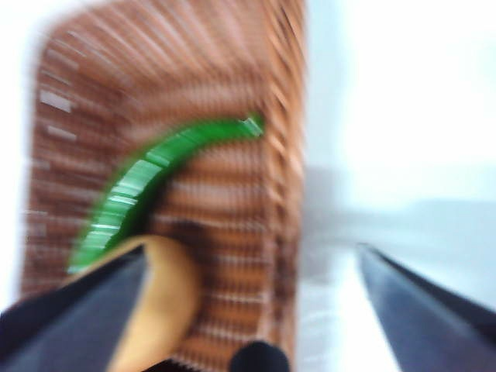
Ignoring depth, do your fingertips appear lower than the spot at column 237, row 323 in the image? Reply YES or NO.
NO.
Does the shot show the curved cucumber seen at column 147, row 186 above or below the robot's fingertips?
Above.
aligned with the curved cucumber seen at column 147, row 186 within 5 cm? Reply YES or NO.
NO.
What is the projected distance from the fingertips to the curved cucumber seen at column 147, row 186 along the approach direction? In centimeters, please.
10.6
